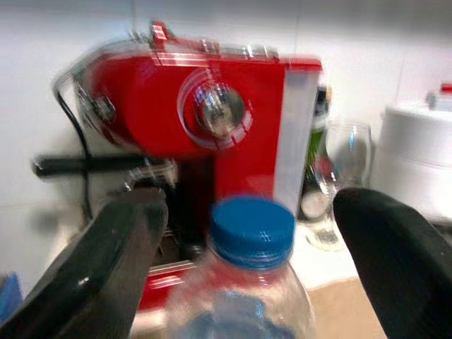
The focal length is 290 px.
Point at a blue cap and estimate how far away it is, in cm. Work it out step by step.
Position in the image: (252, 227)
Edges: (210, 228), (293, 238)
Size in the image = √((293 - 210)² + (238 - 228)²) = 84 px
True size ≈ 3.2 cm
Distance from the camera = focal length · true size / size in the image = 290 · 3.2 / 84 = 11.0 cm
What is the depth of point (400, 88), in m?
0.66
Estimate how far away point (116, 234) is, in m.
0.06
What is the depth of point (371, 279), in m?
0.08
